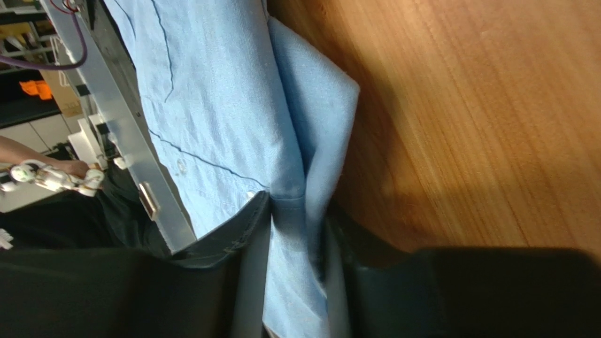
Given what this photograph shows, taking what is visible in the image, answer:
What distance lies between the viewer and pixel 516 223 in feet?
0.285

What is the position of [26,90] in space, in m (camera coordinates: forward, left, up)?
(3.265, 2.950, 0.841)

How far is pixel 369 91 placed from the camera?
4.26 inches

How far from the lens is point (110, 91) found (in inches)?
20.36

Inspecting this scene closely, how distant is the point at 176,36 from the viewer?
0.177m

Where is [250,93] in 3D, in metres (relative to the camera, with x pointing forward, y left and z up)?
(0.119, 0.018, 0.029)

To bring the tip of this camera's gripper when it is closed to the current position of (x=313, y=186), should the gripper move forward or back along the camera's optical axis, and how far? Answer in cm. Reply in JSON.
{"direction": "back", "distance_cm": 2.7}

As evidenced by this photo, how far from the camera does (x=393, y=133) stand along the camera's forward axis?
10.8 centimetres

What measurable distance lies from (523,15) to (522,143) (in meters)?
0.031

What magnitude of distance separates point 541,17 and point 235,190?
0.153 metres

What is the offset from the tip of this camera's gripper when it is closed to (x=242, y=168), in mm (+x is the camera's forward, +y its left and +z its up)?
(14, 28, 17)

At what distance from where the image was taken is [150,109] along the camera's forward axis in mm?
241

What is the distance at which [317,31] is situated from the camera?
0.378 feet

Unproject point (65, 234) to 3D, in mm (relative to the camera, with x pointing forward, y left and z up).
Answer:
(965, 744, -213)

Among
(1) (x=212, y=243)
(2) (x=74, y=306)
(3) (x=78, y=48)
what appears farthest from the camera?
(3) (x=78, y=48)

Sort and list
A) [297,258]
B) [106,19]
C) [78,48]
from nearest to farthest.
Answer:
[297,258]
[106,19]
[78,48]

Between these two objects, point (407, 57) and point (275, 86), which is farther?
point (275, 86)

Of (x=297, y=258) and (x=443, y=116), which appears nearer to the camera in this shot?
(x=443, y=116)

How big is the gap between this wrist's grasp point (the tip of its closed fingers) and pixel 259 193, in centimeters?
1.8

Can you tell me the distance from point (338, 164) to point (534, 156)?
6.0 cm

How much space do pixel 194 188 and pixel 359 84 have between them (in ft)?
0.542

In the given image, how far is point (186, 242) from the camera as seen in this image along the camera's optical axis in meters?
0.557

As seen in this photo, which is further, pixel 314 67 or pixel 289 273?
pixel 289 273

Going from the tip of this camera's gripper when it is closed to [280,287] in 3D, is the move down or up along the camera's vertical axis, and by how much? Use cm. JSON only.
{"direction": "down", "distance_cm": 5.1}

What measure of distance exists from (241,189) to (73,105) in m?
3.935

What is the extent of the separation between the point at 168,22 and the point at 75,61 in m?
0.781

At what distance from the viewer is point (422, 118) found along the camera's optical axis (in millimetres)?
97
